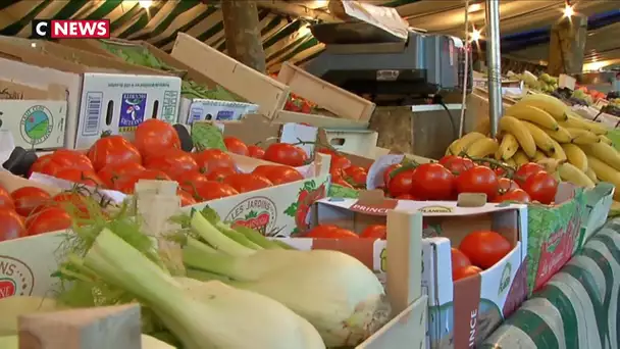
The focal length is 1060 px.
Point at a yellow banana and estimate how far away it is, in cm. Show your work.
Pixel: (532, 115)
Edge pixels: (509, 107), (559, 126)
Span in the image = √((559 - 509)² + (126 - 107)²) = 53 px
Physical span ≈ 11.8 cm
Depth = focal length · physical span / span in the image = 1060 · 11.8 / 53 = 236.0 cm
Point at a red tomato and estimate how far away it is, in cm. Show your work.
Pixel: (62, 162)
Edge pixels: (33, 165), (90, 160)
Span in the image = √((90 - 33)² + (165 - 160)²) = 57 px
Physical span ≈ 9.3 cm
Depth = focal length · physical span / span in the image = 1060 · 9.3 / 57 = 172.9 cm
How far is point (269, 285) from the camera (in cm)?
126.3
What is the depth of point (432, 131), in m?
2.688
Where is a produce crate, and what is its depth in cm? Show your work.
Pixel: (231, 75)
Edge pixels: (175, 42), (283, 104)
Span in the image = √((283 - 175)² + (104 - 42)²) = 125 px
Physical span ≈ 31.5 cm
Depth = focal length · physical span / span in the image = 1060 · 31.5 / 125 = 267.1 cm
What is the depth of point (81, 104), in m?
2.002
